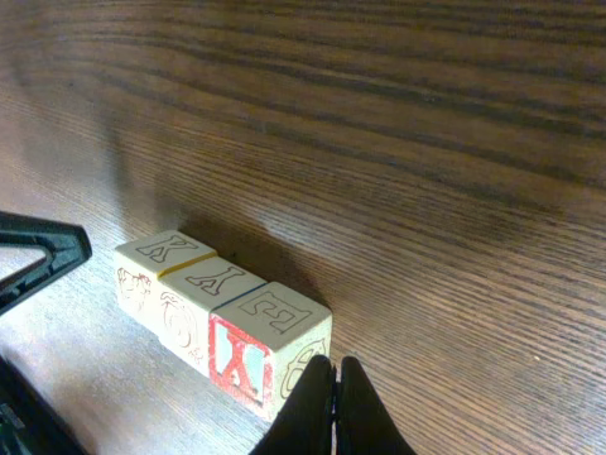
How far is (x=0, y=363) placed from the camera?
1.615 ft

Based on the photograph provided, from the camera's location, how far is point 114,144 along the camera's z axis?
0.221 m

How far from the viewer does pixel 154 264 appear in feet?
0.547

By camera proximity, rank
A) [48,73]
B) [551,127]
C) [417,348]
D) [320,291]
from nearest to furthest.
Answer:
1. [551,127]
2. [417,348]
3. [320,291]
4. [48,73]

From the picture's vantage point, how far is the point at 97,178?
0.241 metres

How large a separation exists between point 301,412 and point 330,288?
0.082 meters

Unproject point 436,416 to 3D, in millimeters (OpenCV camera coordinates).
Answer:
(44, 62, 131)

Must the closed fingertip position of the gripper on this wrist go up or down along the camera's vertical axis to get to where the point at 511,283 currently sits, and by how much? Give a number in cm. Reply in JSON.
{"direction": "up", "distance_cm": 1.9}

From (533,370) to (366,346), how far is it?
5.4cm

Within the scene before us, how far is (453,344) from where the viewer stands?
121 millimetres

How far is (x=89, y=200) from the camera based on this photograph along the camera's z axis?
25.6 cm

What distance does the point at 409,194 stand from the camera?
0.392ft

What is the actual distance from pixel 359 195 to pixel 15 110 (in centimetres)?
28.2

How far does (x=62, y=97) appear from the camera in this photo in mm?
247

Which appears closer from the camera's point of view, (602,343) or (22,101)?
(602,343)

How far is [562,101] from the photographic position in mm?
90

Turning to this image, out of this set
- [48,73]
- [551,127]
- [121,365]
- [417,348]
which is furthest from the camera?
[121,365]

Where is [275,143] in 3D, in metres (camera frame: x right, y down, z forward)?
(-0.010, -0.030, 0.149)

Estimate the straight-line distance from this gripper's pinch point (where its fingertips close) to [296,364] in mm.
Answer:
44

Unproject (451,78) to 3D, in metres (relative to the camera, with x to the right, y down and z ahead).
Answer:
(0.039, -0.039, 0.105)

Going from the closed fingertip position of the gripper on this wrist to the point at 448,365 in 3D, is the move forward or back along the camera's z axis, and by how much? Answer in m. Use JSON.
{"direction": "forward", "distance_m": 0.029}

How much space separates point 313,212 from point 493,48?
0.246 ft

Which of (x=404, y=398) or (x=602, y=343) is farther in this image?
(x=404, y=398)

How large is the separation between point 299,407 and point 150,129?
0.544 feet

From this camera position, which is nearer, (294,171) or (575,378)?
(575,378)

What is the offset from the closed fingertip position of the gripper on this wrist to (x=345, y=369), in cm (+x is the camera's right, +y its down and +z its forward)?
(0.2, -0.6, -1.2)
